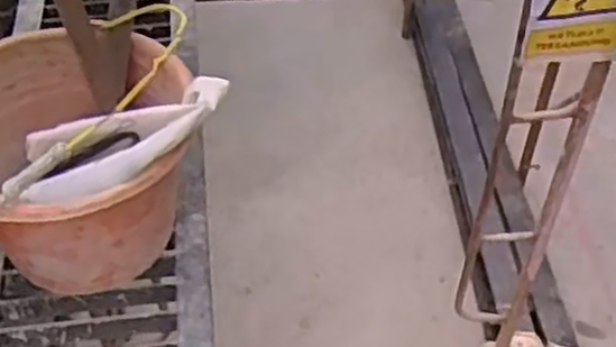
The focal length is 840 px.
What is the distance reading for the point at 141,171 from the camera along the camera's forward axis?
0.79 m

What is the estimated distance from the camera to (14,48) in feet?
3.04

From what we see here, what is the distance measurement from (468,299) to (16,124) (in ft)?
7.23

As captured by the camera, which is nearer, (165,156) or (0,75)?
(165,156)

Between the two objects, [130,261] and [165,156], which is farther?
[130,261]

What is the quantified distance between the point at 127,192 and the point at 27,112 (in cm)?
23.6

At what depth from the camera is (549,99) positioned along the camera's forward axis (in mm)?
2831

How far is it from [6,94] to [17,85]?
1.6 cm

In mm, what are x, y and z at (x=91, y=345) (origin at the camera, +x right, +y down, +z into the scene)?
(-237, 188, 937)

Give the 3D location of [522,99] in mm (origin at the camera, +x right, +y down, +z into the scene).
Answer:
(732, -253, 2834)

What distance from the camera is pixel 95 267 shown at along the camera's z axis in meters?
0.91

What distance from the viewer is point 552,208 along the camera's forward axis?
2.15 m

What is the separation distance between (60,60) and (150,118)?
0.19 metres

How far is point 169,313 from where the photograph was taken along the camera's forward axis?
37.20 inches

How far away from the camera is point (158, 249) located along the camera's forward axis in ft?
3.12

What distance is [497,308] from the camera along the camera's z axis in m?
2.82

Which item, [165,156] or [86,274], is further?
[86,274]

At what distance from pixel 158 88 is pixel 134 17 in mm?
81

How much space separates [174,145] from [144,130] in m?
0.05

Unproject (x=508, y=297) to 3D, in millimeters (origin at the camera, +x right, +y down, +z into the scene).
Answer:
(666, 408, 2783)

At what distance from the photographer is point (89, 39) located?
2.872 feet
